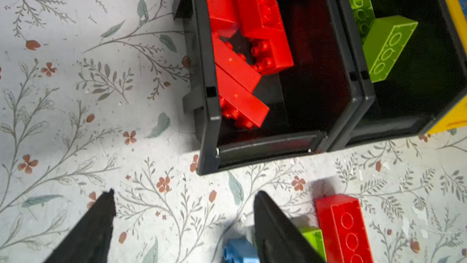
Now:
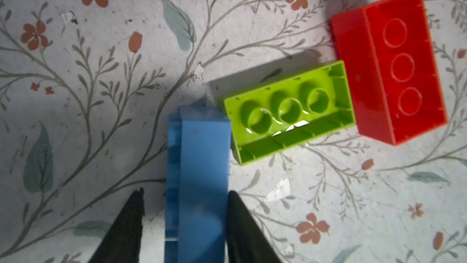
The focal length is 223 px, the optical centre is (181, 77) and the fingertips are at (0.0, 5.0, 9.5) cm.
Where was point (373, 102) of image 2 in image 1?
[337, 257]
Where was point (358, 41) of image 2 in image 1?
[328, 221]
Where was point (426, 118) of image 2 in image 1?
out of view
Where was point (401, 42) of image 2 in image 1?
[350, 226]
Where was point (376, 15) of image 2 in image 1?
[337, 209]
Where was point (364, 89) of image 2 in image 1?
[332, 250]
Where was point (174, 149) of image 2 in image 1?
out of view
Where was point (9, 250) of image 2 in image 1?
out of view
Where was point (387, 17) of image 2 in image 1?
[342, 211]
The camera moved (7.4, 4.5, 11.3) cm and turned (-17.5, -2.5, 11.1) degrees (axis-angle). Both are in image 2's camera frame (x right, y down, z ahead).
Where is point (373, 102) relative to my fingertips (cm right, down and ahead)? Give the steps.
Match in image 1: (337, 257)
Lens distortion: small, but non-square pixels can throw off triangulation
Estimated depth ~ 10.7 cm
Right of the camera = (x - centre x) * depth / focal length = (373 - 181) * 10.7 / 223 = 9.2 cm
Down from the camera = (y - centre y) * depth / focal length = (102 - 77) * 10.7 / 223 = 1.2 cm
Offset = (right, down, depth) - fingertips = (9.2, 1.2, 10.7) - (0.0, 5.0, 9.5) = (9.2, -3.8, 1.2) cm
Between the fingers? no
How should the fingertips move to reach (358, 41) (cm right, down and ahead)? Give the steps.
Match in image 1: (328, 221)
Lens distortion: small, but non-square pixels can throw off triangulation
Estimated depth ~ 10.6 cm
Right of the camera = (x - centre x) * depth / focal length = (358 - 181) * 10.6 / 223 = 8.4 cm
Down from the camera = (y - centre y) * depth / focal length = (41 - 77) * 10.6 / 223 = -1.7 cm
Offset = (right, down, depth) - fingertips = (8.4, -1.7, 10.6) - (0.0, 5.0, 9.5) = (8.4, -6.7, 1.1) cm
Between the fingers? no
